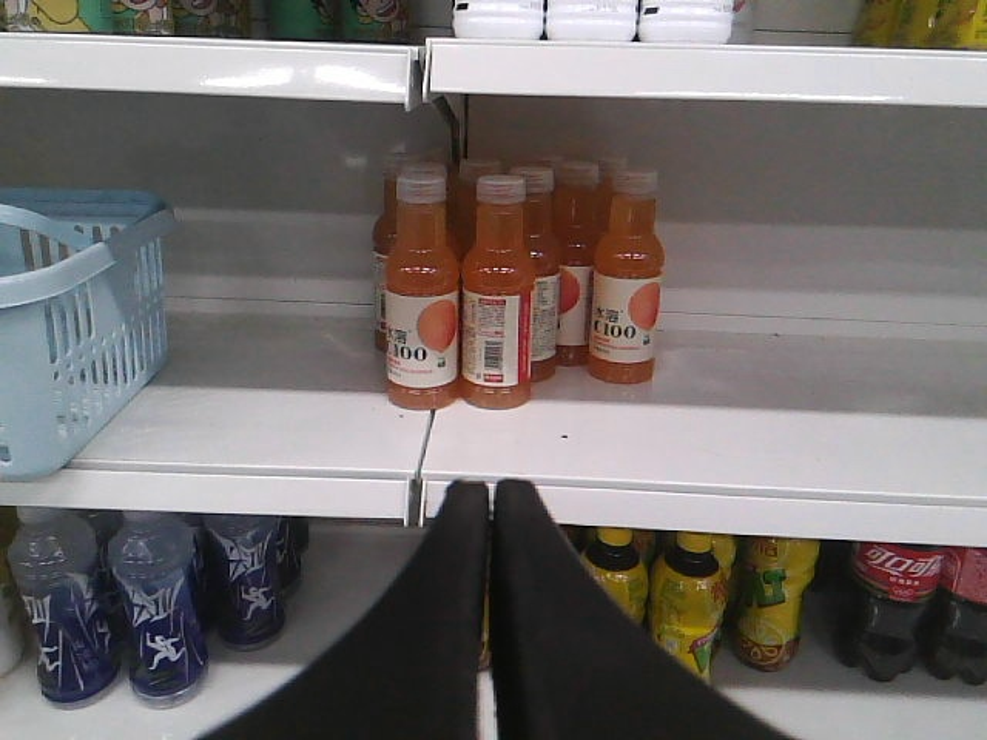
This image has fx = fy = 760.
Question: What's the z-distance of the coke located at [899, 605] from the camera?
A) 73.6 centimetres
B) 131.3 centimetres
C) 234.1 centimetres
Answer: A) 73.6 centimetres

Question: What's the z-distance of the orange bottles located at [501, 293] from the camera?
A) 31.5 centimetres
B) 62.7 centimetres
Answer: B) 62.7 centimetres

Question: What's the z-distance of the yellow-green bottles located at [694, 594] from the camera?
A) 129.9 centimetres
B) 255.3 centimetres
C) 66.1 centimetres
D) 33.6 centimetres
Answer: C) 66.1 centimetres

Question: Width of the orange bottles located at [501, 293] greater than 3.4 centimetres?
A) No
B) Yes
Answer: B) Yes

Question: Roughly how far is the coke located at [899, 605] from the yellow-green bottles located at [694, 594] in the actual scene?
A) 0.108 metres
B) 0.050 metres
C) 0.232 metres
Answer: C) 0.232 metres

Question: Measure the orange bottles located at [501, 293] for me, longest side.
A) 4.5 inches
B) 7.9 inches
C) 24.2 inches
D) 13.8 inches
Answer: B) 7.9 inches

